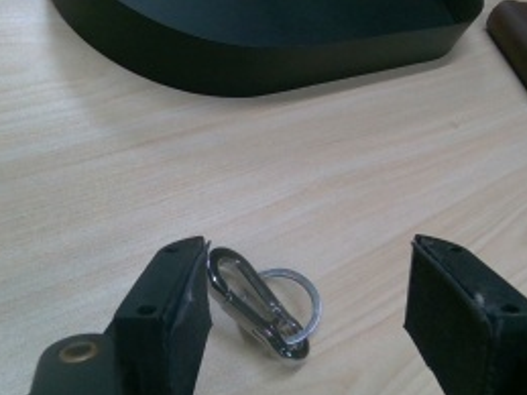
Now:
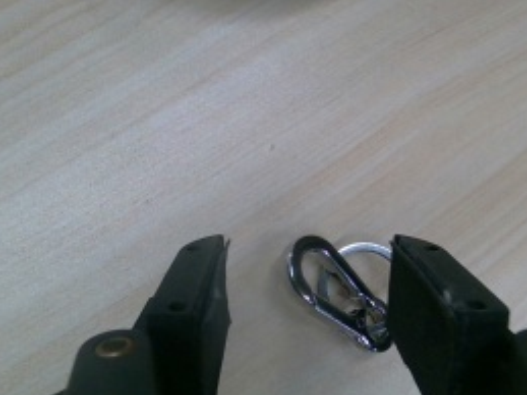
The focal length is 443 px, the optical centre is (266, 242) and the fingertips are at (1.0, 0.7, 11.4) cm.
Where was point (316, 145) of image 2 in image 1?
[239, 197]
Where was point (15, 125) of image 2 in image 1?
out of view
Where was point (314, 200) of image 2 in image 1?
[236, 236]
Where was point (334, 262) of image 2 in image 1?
[250, 276]
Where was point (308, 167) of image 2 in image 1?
[231, 212]
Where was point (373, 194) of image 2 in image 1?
[288, 238]
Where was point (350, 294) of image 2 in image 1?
[263, 306]
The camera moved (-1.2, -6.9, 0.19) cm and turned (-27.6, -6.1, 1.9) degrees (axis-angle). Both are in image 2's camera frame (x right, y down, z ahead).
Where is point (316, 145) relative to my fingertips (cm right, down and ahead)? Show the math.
Same point in image 1: (239, 197)
Lens distortion: small
Corrected for the turn = (239, 197) rotated by (27.6, 6.1, -1.9) degrees = (281, -50)
Disparity in y = -50 - 145 = -195 px
Pixels from centre = -50 - 242 = -292 px
Depth = (focal length * move down - pixels from centre * move ahead) / disparity = (443 * (-6.9) - (-292) * 0.19) / (-195) = (-3056.7 - (-55.48)) / (-195) = -3001.22 / (-195) = 15.4 cm
Right of the camera = (x - centre x) * depth / focal length = (316 - 266) * 15.4 / 443 = 1.7 cm
Down from the camera = (y - centre y) * depth / focal length = (145 - 242) * 15.4 / 443 = -3.4 cm
Offset = (right, down, depth) - fingertips = (1.7, -3.4, 15.4) - (1.0, 0.7, 11.4) = (0.7, -4.1, 4.0) cm
Would closing now pinch that exact spot? no
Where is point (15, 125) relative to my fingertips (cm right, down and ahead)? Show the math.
Same point in image 1: out of view, so can't triangulate
Depth by eye ~ 13.3 cm
Right of the camera = (x - centre x) * depth / focal length = (15 - 266) * 13.3 / 443 = -7.5 cm
Down from the camera = (y - centre y) * depth / focal length = (125 - 242) * 13.3 / 443 = -3.5 cm
Offset = (right, down, depth) - fingertips = (-7.5, -3.5, 13.3) - (1.0, 0.7, 11.4) = (-8.5, -4.2, 1.9) cm
Would closing now pinch that exact spot? no
